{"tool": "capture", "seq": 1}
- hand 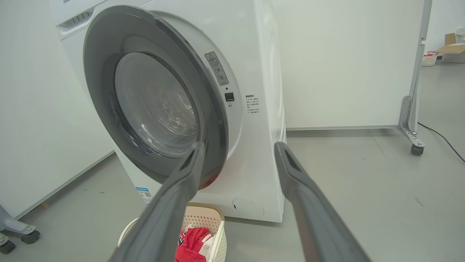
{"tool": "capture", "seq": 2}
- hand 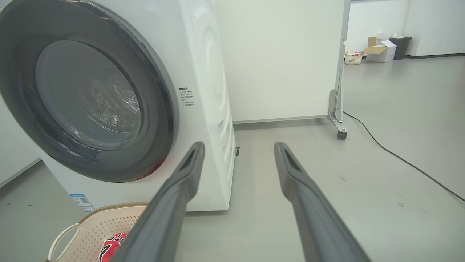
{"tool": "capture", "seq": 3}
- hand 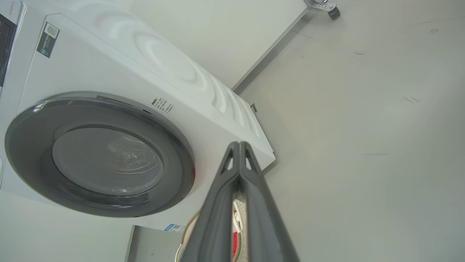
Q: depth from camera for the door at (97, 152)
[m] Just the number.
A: 0.52
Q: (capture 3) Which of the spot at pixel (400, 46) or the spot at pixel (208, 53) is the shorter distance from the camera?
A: spot at pixel (400, 46)
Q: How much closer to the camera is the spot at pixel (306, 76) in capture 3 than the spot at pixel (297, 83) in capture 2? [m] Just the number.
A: 0.23
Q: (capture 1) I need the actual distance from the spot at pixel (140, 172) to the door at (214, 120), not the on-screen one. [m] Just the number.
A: 0.51
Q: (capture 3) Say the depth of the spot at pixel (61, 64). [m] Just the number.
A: 0.37
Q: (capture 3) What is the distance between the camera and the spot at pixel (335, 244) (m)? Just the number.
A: 0.44
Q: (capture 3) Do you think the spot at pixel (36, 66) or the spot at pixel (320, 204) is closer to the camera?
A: spot at pixel (36, 66)
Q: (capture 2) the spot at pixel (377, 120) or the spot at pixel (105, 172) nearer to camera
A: spot at pixel (105, 172)
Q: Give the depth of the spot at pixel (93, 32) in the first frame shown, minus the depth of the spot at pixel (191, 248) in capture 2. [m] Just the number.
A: -0.22
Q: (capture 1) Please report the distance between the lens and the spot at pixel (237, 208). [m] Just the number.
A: 0.66
